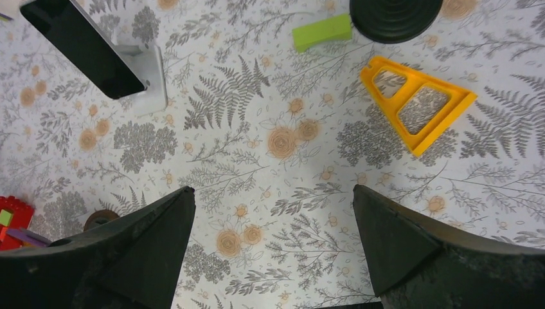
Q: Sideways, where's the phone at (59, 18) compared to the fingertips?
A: left: 25.3 centimetres
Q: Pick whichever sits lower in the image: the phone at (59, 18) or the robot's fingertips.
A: the robot's fingertips
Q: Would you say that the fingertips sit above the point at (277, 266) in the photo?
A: yes
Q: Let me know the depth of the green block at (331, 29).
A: 35.9 centimetres
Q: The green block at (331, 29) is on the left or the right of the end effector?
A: right
